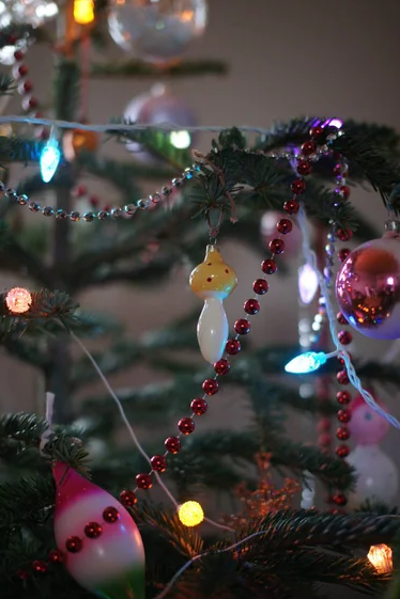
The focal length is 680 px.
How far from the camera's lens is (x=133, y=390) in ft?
3.00

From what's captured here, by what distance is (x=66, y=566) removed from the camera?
1.52 ft

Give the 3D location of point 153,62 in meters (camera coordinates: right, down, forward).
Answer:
(-0.07, -0.34, 0.96)

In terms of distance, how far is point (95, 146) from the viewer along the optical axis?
0.94 metres

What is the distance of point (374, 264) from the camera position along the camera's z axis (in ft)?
1.63

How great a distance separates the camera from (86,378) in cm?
99

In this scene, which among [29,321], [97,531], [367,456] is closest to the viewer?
[97,531]

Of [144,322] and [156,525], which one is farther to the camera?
[144,322]

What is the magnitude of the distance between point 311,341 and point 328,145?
19 centimetres

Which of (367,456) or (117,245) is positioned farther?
(117,245)

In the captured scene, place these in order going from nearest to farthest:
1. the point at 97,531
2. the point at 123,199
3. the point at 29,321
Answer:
the point at 97,531
the point at 29,321
the point at 123,199

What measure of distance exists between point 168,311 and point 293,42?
2.45ft

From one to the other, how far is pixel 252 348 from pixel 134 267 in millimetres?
212

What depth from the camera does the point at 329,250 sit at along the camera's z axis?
558mm

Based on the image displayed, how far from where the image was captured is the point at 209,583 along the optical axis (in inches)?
15.6

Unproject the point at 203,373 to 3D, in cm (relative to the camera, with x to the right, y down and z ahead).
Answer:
(0, 9, 86)

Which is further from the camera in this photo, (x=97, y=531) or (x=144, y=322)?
(x=144, y=322)

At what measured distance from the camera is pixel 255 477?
29.6 inches

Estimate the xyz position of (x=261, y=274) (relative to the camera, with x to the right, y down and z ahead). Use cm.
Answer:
(14, -6, 160)

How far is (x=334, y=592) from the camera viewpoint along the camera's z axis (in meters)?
0.71

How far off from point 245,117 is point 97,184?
43cm

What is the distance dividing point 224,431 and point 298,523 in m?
0.23

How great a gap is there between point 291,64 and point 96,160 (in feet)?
3.14
